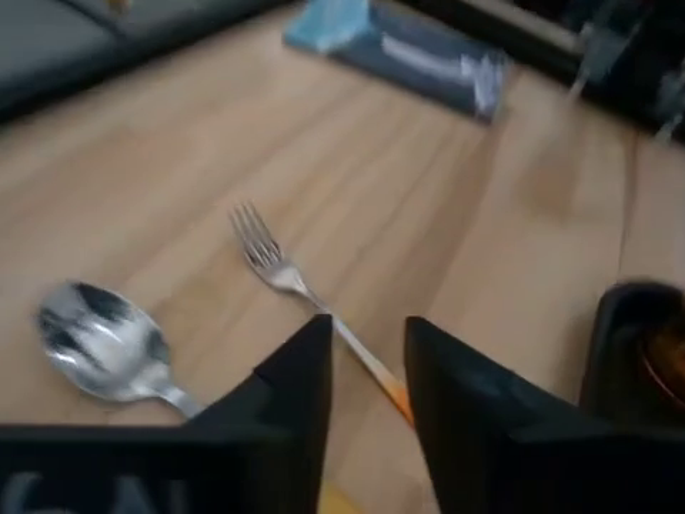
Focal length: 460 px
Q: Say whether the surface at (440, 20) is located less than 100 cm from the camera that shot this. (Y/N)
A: Y
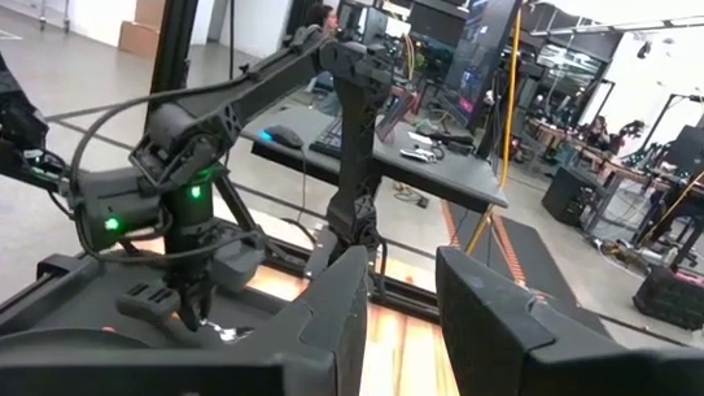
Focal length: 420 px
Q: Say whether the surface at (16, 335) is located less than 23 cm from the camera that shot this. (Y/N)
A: N
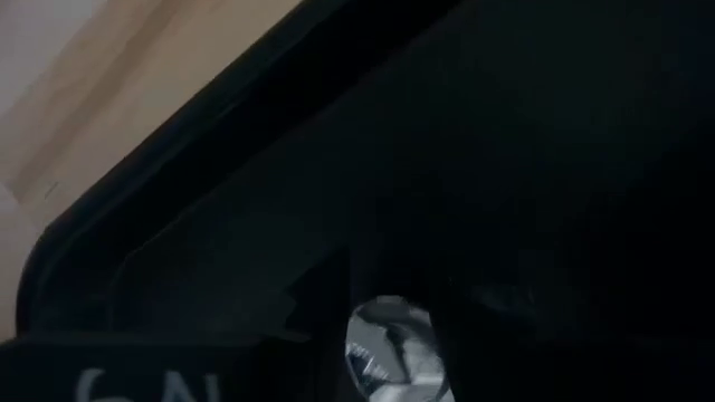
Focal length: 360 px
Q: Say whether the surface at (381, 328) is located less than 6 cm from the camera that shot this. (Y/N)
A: N
